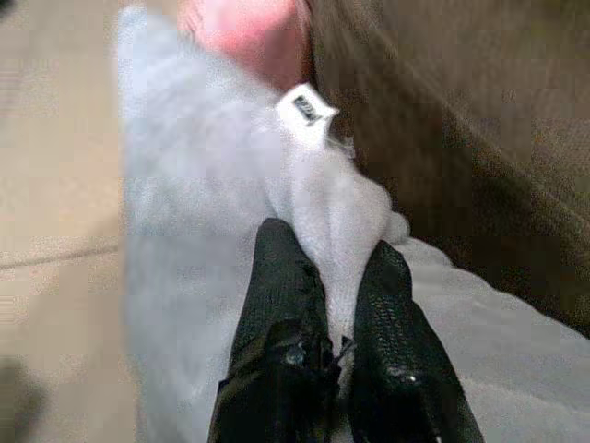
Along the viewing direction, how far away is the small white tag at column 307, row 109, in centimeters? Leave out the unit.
12.5
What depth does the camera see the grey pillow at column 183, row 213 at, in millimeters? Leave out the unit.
128
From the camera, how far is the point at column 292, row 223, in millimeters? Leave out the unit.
83
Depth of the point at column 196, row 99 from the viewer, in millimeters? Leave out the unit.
149
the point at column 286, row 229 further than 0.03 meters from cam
yes
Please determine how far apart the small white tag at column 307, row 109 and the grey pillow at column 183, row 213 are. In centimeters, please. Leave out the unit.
5.5
